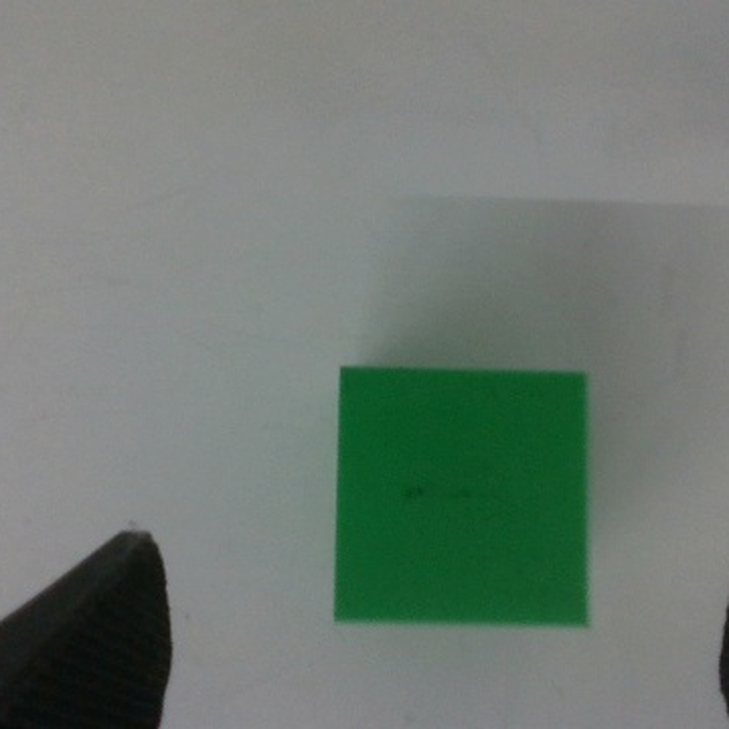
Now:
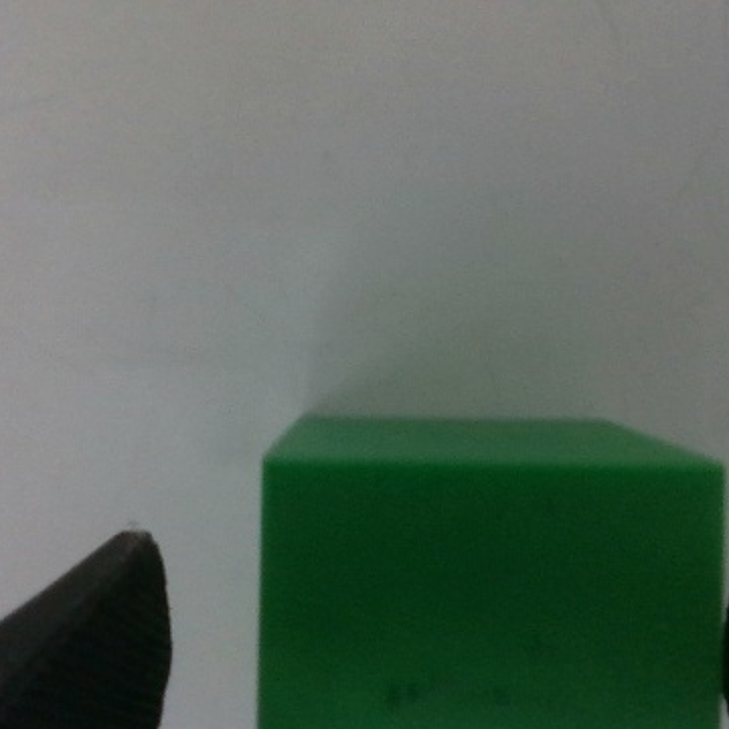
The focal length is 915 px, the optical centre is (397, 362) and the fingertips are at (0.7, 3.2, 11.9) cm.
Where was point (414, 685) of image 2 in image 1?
[420, 487]
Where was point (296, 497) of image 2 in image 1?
[358, 385]
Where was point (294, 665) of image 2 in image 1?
[356, 476]
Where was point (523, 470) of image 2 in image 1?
[483, 378]
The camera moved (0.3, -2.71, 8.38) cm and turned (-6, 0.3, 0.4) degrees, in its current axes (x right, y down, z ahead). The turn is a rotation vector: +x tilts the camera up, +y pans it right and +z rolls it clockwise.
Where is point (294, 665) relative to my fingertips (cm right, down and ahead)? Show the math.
Match in image 1: (356, 476)
Lens distortion: small
Without the rotation = (356, 476) rotated by (6, -0.3, -0.4) degrees = (352, 380)
Parallax in y = 380 - 665 = -285 px
Pixels from centre = 380 - 362 = 18 px
Depth = (focal length * move down - pixels from centre * move ahead) / parallax = (915 * (-2.71) - 18 * 8.38) / (-285) = (-2479.65 - 150.84) / (-285) = -2630.49 / (-285) = 9.2 cm
Right of the camera = (x - centre x) * depth / focal length = (294 - 397) * 9.2 / 915 = -1.0 cm
Down from the camera = (y - centre y) * depth / focal length = (665 - 362) * 9.2 / 915 = 3.0 cm
From the fingertips = (right, down, depth) - fingertips = (-1.0, 3.0, 9.2) - (0.7, 3.2, 11.9) = (-1.7, -0.2, -2.7) cm
Would the fingertips close on that exact spot? maybe
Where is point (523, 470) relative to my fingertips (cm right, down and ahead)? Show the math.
Match in image 1: (483, 378)
Lens distortion: small
Without the rotation = (483, 378) rotated by (6, -0.3, -0.4) degrees = (478, 281)
Parallax in y = 281 - 470 = -189 px
Pixels from centre = 281 - 362 = -81 px
Depth = (focal length * move down - pixels from centre * move ahead) / parallax = (915 * (-2.71) - (-81) * 8.38) / (-189) = (-2479.65 - (-678.78)) / (-189) = -1800.87 / (-189) = 9.5 cm
Right of the camera = (x - centre x) * depth / focal length = (523 - 397) * 9.5 / 915 = 1.3 cm
Down from the camera = (y - centre y) * depth / focal length = (470 - 362) * 9.5 / 915 = 1.1 cm
From the fingertips = (right, down, depth) - fingertips = (1.3, 1.1, 9.5) - (0.7, 3.2, 11.9) = (0.6, -2.1, -2.4) cm
Would the fingertips close on that exact spot? no
